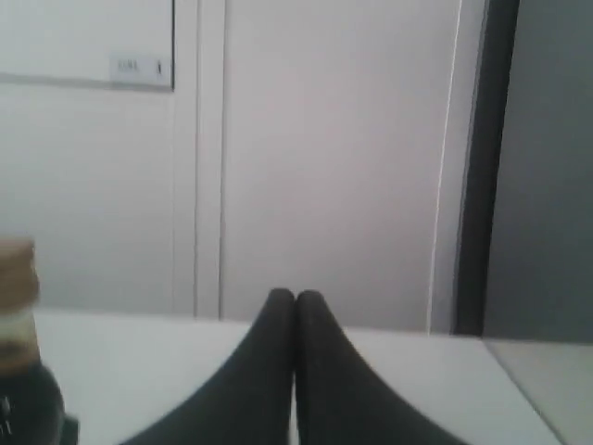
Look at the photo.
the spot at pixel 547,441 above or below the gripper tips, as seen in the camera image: Below.
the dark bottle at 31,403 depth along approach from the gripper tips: 3.8 in.
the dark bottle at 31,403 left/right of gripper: Left.
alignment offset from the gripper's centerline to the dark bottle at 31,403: 5.6 in left and 4.6 in down.
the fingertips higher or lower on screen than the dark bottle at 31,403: Higher.
